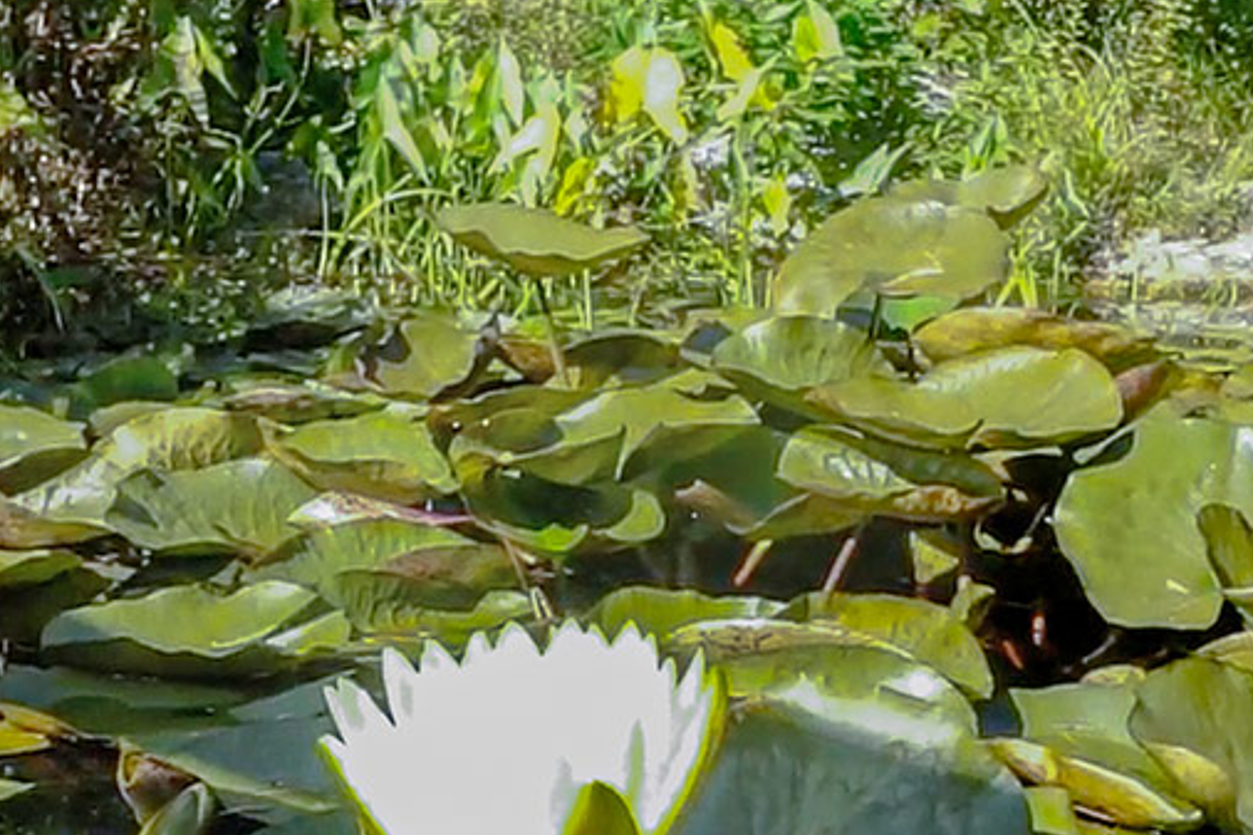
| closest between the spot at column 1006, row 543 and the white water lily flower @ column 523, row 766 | white water lily flower @ column 523, row 766 |
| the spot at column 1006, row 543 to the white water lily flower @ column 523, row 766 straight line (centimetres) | 71.1 |
